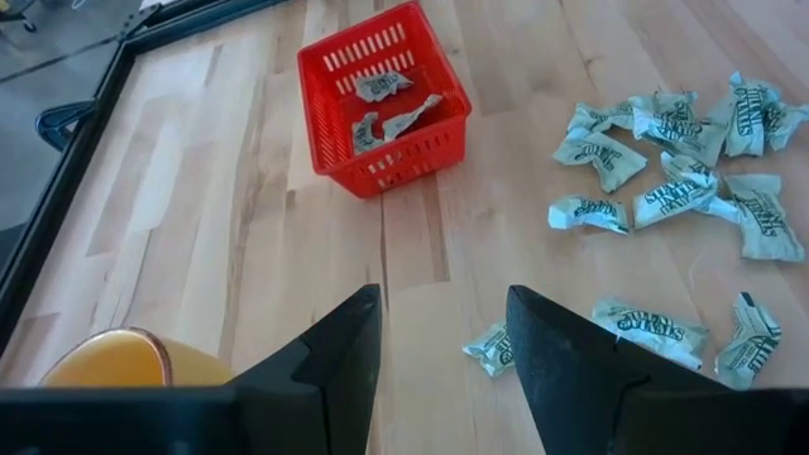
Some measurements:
Operator: the green-and-white packet at column 489, row 348 less than 2.6 inches from the end effector fingertips
Answer yes or no.
Robot: no
Operator: How much left-right adjustment before the fingers are lined up with the red basket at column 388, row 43, in inches?
Robot: Roughly 1.1 inches left.
Operator: At what distance from the camera does the red basket appear, in inches?
Robot: It's roughly 14.2 inches from the lens.
